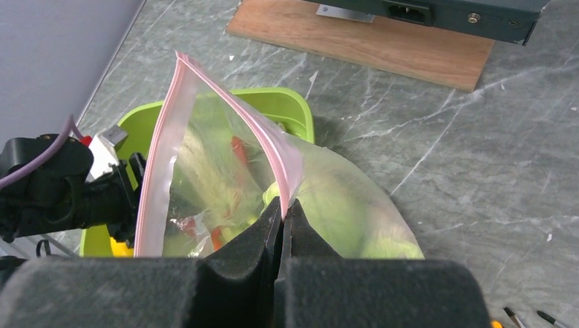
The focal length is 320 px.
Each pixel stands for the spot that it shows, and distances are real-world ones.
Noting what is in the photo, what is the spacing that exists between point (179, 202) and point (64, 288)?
0.16m

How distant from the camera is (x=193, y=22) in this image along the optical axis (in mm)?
670

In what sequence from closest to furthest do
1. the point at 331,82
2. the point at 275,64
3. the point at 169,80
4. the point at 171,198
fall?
the point at 171,198 → the point at 331,82 → the point at 275,64 → the point at 169,80

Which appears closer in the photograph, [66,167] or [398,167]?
[66,167]

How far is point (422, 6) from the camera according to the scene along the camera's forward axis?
189mm

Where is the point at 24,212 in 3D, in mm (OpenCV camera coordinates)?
(-268, 49, 329)

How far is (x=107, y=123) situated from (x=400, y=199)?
59.7 cm

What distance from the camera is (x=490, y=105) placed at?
1.295ft

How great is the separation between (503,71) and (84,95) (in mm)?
844

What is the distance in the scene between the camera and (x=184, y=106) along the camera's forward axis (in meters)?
0.18

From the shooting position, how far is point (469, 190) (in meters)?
0.37

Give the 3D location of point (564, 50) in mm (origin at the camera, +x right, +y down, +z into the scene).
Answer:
(338, -139, 381)

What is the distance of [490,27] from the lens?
0.596ft

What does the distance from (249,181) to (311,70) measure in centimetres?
35.6

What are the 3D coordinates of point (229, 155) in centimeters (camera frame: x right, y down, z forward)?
(-3.7, -0.5, 19.8)

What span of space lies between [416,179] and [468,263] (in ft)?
0.37

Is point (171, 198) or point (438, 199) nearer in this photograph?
point (171, 198)

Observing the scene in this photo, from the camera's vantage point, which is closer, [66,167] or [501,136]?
[66,167]

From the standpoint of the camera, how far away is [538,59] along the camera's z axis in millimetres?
389

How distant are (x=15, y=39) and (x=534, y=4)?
82.5cm

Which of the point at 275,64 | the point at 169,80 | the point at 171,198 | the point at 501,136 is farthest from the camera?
the point at 169,80

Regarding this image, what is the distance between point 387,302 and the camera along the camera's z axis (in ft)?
0.10

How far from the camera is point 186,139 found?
0.611 ft
